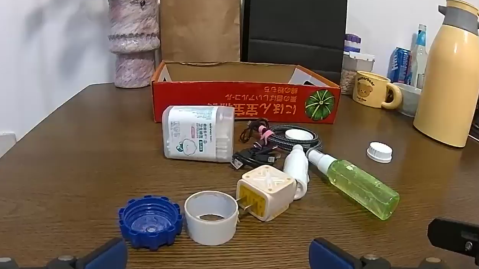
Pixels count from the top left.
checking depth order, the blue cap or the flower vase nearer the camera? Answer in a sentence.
I'd say the blue cap.
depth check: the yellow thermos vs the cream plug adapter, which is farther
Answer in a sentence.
My answer is the yellow thermos.
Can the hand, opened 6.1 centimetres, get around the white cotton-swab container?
No.
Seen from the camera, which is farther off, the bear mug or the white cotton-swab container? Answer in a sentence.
I'd go with the bear mug.
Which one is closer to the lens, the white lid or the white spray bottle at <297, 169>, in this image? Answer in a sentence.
That would be the white spray bottle.
